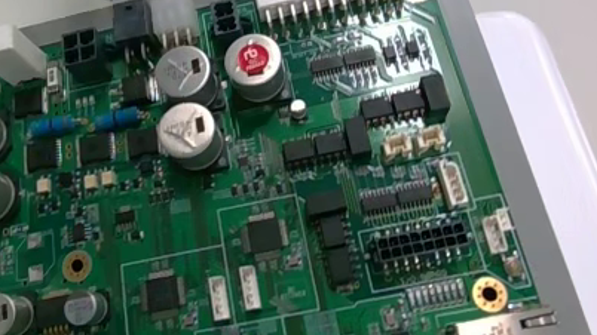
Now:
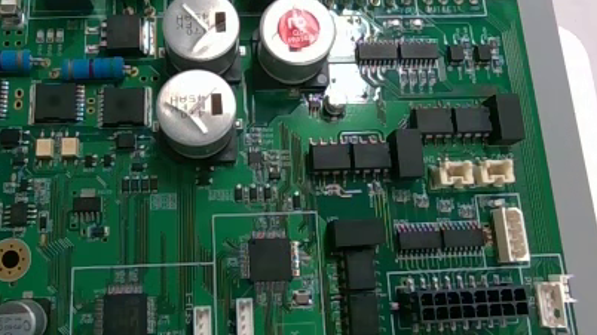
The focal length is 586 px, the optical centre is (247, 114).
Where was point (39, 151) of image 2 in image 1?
[87, 185]
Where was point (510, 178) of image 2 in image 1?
[442, 139]
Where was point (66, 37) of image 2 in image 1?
[96, 100]
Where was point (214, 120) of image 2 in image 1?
[199, 136]
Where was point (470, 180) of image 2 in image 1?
[409, 147]
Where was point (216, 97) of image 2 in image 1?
[198, 119]
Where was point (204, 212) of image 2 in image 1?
[210, 209]
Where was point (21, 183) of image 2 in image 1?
[78, 210]
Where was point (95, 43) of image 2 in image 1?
[117, 100]
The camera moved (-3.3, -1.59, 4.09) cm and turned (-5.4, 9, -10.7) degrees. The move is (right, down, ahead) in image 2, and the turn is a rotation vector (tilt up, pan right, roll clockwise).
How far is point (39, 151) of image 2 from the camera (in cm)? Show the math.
In image 1: (87, 185)
Lens distortion: small
With the camera's turn undone = (87, 185) rotated by (5.4, -9, 10.7) degrees = (-22, 91)
Disparity in x = -22 - 39 = -61 px
Pixels from centre = -22 - 247 = -269 px
Depth = (focal length * move right - pixels from centre * move ahead) / disparity = (586 * (-3.3) - (-269) * 4.09) / (-61) = (-1933.8 - (-1100.21)) / (-61) = -833.59 / (-61) = 13.7 cm
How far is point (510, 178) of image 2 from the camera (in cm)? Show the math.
In image 1: (442, 139)
Lens distortion: small
With the camera's turn undone = (442, 139) rotated by (5.4, -9, 10.7) degrees = (342, 110)
Disparity in x = 342 - 510 = -168 px
Pixels from centre = 342 - 247 = 95 px
Depth = (focal length * move right - pixels from centre * move ahead) / disparity = (586 * (-3.3) - 95 * 4.09) / (-168) = (-1933.8 - 388.55) / (-168) = -2322.35 / (-168) = 13.8 cm
